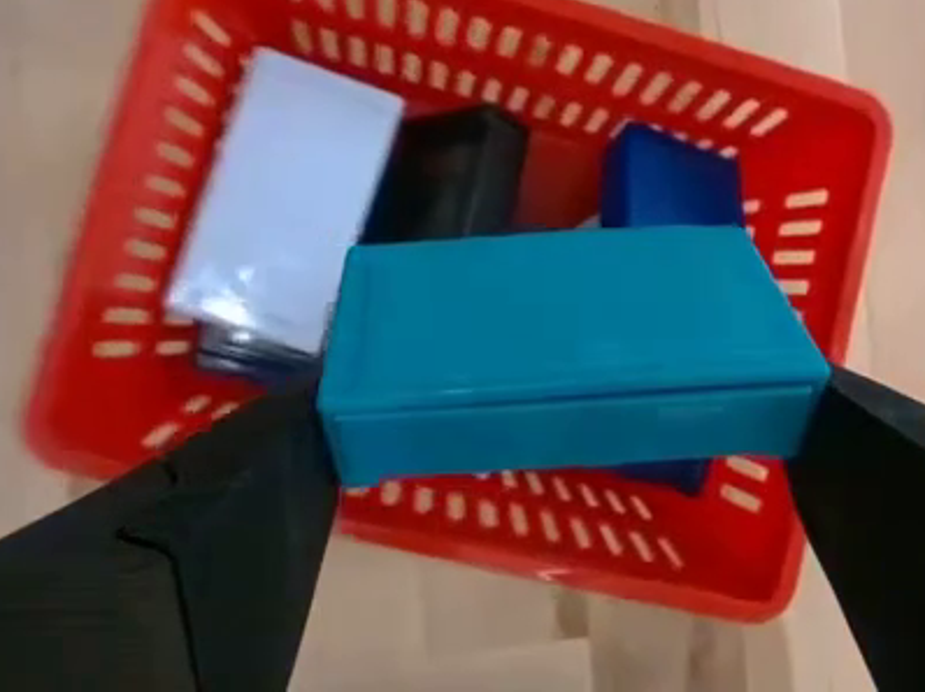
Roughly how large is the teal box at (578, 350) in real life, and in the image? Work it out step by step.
Physical size ≈ 6.1 cm
Opposite edges: (326, 367), (808, 335)
Size in the image = √((808 − 326)² + (367 − 335)²) = 483 px
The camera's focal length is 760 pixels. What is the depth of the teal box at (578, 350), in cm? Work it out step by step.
Distance from the camera = focal length × physical size ÷ size in the image = 760 × 6.1 ÷ 483 = 9.6 cm
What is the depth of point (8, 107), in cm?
19.6
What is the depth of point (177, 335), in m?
0.172
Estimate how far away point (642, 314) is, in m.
0.101
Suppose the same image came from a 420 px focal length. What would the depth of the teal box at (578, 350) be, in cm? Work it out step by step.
Distance from the camera = focal length × physical size ÷ size in the image = 420 × 6.1 ÷ 483 = 5.3 cm
